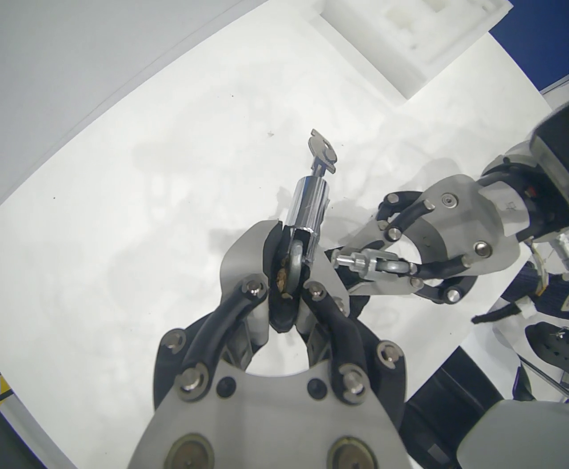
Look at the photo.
| estimated depth of the white table at [133, 200] | 29.3 centimetres |
| Euclidean pixel [190, 67]–the white table at [133, 200] | 22.0 centimetres |
| nearer to lens (the flat silver metal key at [323, 153] / the chrome cylinder lock barrel at [309, 206]) | the chrome cylinder lock barrel |
| camera depth of pixel [245, 141] | 30.7 centimetres |
| measured distance the chrome cylinder lock barrel at [309, 206] to the flat silver metal key at [323, 153] | 5.4 centimetres |
| range to pixel [250, 80] | 31.4 centimetres |
| more remote of pixel [346, 286] and pixel [212, 306] | pixel [212, 306] |
